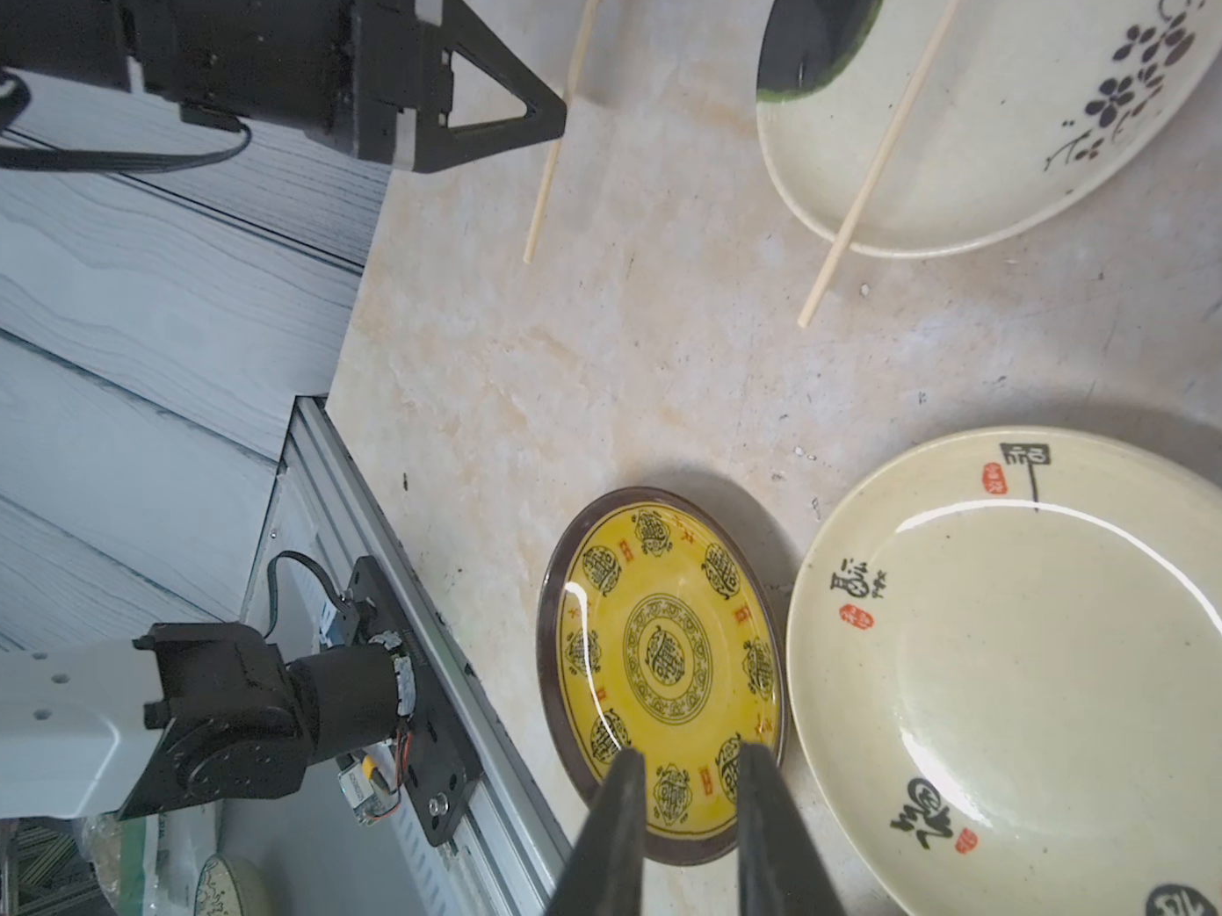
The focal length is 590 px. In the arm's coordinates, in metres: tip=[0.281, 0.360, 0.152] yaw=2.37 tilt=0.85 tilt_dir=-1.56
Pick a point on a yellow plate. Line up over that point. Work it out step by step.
Yellow plate: pixel (654, 643)
Where the gripper would land: (698, 760)
Error right in the picture: about -0.135 m
Error up in the picture: about -0.029 m (measured in the arm's xy plane; from this camera angle, the point appears above the landing spot)
Picture right, in the arm's axes = (cos(yaw), sin(yaw)) = (cos(2.37), sin(2.37)) = (-0.717, 0.697)
Picture up, in the arm's axes = (-sin(yaw), cos(yaw)) = (-0.697, -0.717)
Move = error right * picture right + error up * picture up = -0.135 * (-0.717, 0.697) + (-0.029) * (-0.697, -0.717) = (0.117, -0.073) m
Goal = tip + move = (0.281, 0.360) + (0.117, -0.073) = (0.398, 0.287) m
Length of the move = sqrt(0.117^2 + (-0.073)^2) = 0.138 m
Lined up before moving (within 0.02 m)? 0.138 >= 0.02, so no
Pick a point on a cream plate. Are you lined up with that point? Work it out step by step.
Cream plate: pixel (1094, 712)
Where the gripper would land: (698, 760)
Error right in the picture: about 0.039 m
Error up in the picture: about -0.020 m (measured in the arm's xy plane; from this camera angle, the point appears above the landing spot)
Picture right, in the arm's axes = (cos(yaw), sin(yaw)) = (cos(2.37), sin(2.37)) = (-0.717, 0.697)
Picture up, in the arm's axes = (-sin(yaw), cos(yaw)) = (-0.697, -0.717)
Move = error right * picture right + error up * picture up = 0.039 * (-0.717, 0.697) + (-0.020) * (-0.697, -0.717) = (-0.014, 0.042) m
Goal = tip + move = (0.281, 0.360) + (-0.014, 0.042) = (0.267, 0.402) m
Length of the move = sqrt((-0.014)^2 + 0.042^2) = 0.044 m
Lined up (within 0.02 m)? 0.044 >= 0.02, so no
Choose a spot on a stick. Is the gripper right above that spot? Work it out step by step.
Stick: pixel (929, 54)
Where the gripper would land: (698, 760)
Error right in the picture: about 0.003 m
Error up in the picture: about 0.182 m
Picture right, in the arm's axes = (cos(yaw), sin(yaw)) = (cos(2.37), sin(2.37)) = (-0.717, 0.697)
Picture up, in the arm's axes = (-sin(yaw), cos(yaw)) = (-0.697, -0.717)
Move = error right * picture right + error up * picture up = 0.003 * (-0.717, 0.697) + 0.182 * (-0.697, -0.717) = (-0.129, -0.128) m
Goal = tip + move = (0.281, 0.360) + (-0.129, -0.128) = (0.152, 0.232) m
Length of the move = sqrt((-0.129)^2 + (-0.128)^2) = 0.182 m
Lined up (within 0.02 m)? 0.182 >= 0.02, so no
